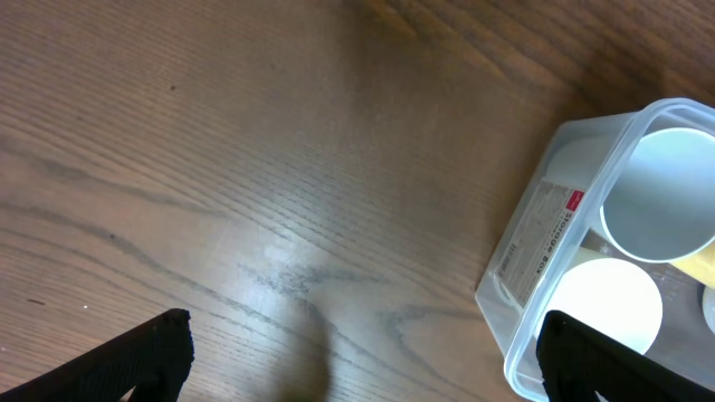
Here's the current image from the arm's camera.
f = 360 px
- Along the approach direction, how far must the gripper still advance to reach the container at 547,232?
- The forward offset of the container at 547,232 from the gripper's fingertips along the gripper's pointing direction is 120 mm.
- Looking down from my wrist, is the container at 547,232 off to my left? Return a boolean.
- False
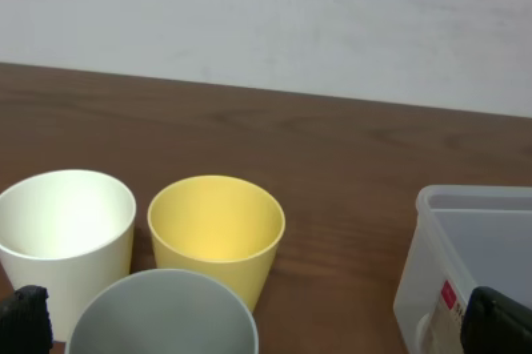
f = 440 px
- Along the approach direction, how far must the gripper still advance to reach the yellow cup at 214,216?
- The forward offset of the yellow cup at 214,216 from the gripper's fingertips along the gripper's pointing direction is 171 mm.
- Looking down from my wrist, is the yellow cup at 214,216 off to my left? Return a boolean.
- True
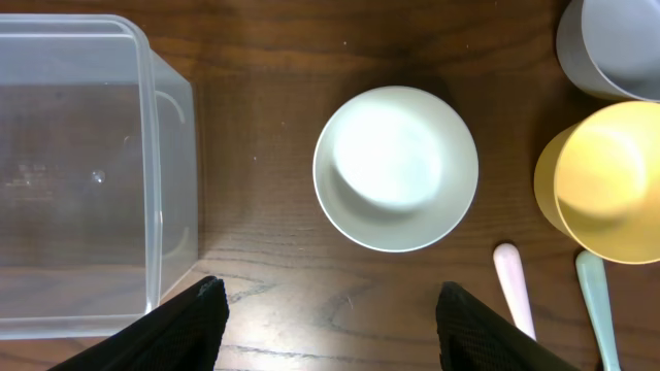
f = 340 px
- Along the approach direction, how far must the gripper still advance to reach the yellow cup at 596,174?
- The forward offset of the yellow cup at 596,174 from the gripper's fingertips along the gripper's pointing direction is 192 mm.
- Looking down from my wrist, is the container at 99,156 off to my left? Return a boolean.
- True
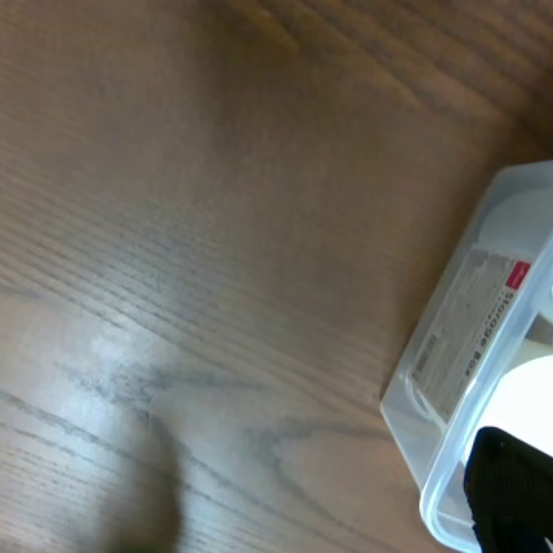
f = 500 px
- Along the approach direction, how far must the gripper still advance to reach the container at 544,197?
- The forward offset of the container at 544,197 from the gripper's fingertips along the gripper's pointing direction is 141 mm.
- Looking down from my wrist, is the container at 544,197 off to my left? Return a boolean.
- False
